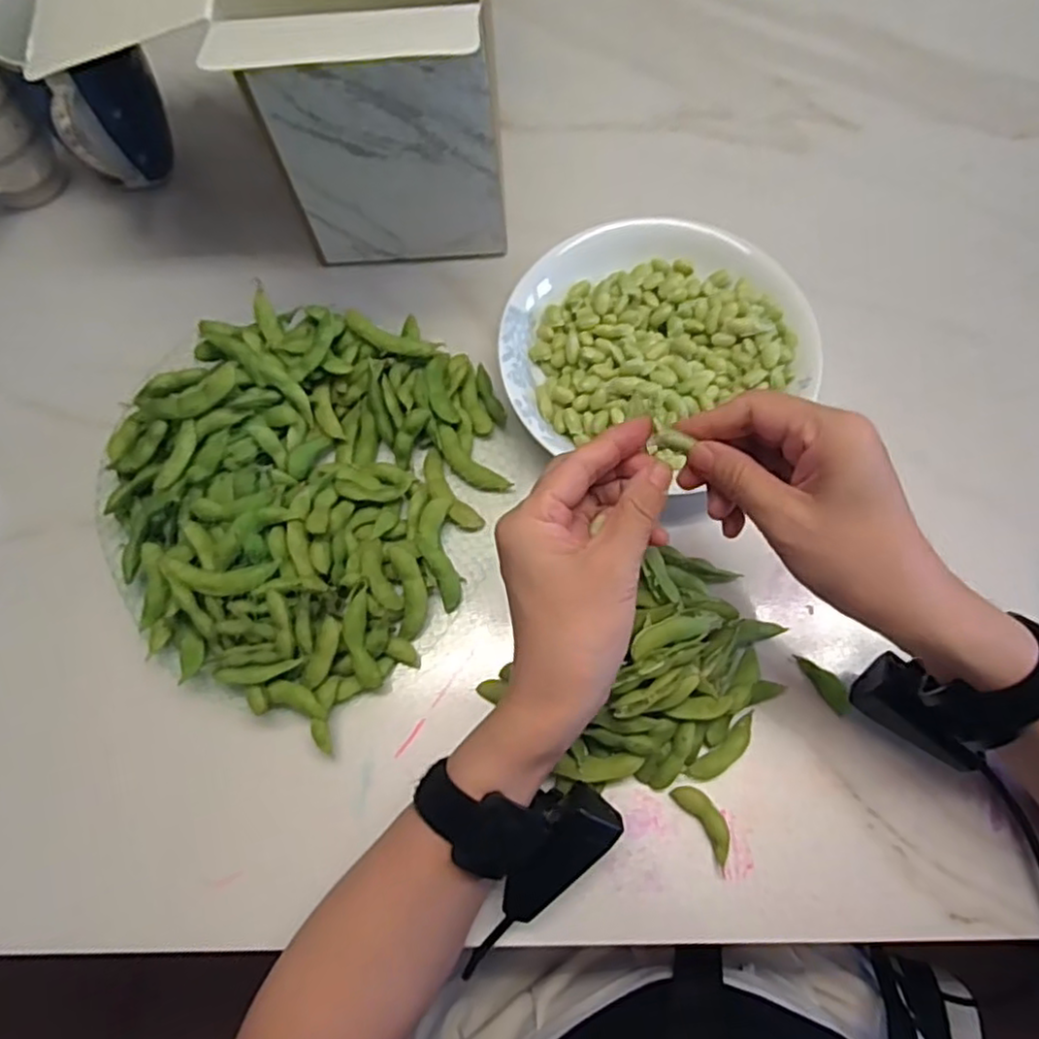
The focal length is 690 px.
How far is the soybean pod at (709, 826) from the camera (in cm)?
37.9
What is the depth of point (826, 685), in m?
0.397
